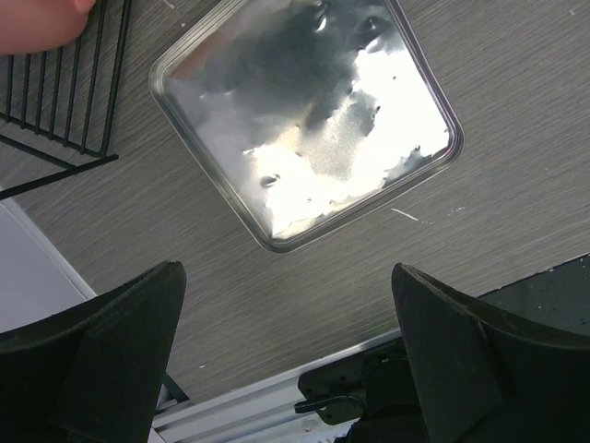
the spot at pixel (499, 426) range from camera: 0.075 metres
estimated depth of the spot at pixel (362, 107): 0.272 metres
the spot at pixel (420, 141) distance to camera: 0.275 metres
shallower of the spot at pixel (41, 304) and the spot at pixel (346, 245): the spot at pixel (346, 245)
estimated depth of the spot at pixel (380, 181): 0.291 metres
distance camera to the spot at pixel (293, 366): 0.381 metres
